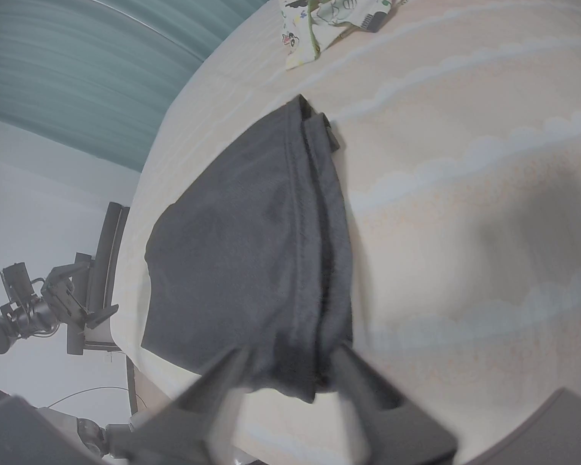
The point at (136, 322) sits 33.5 cm from the camera.
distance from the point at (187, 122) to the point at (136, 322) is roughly 51.6 cm
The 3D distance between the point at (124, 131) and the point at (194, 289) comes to 229.0 cm.
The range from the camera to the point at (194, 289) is 19.6 cm.
